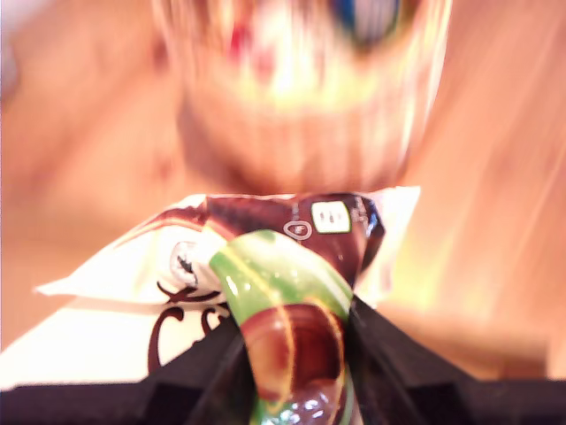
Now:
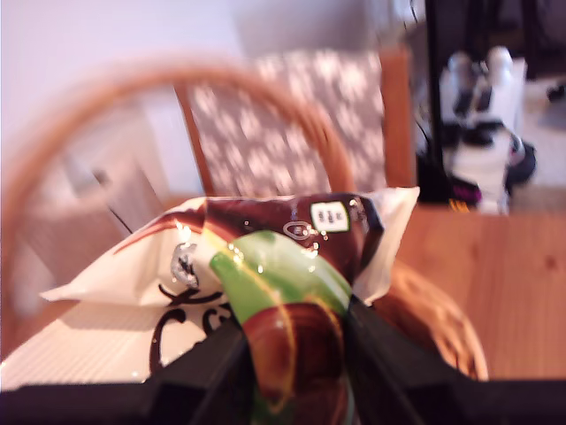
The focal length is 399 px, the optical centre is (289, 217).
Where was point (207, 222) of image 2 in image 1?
moved
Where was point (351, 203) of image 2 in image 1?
moved
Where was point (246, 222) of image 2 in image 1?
moved
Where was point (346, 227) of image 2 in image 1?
moved
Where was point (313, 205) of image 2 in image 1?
moved
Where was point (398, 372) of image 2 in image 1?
on the gripper
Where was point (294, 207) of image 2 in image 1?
moved
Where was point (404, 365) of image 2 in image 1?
on the gripper
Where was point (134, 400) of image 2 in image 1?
on the gripper
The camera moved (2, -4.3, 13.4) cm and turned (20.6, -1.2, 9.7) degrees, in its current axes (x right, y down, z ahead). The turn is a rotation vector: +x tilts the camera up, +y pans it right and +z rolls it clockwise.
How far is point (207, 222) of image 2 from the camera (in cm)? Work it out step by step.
Same point in image 1: it moved, so can't triangulate
Depth ≈ 10.8 cm
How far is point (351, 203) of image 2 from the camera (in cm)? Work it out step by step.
Same point in image 1: it moved, so can't triangulate
Depth ≈ 11.7 cm
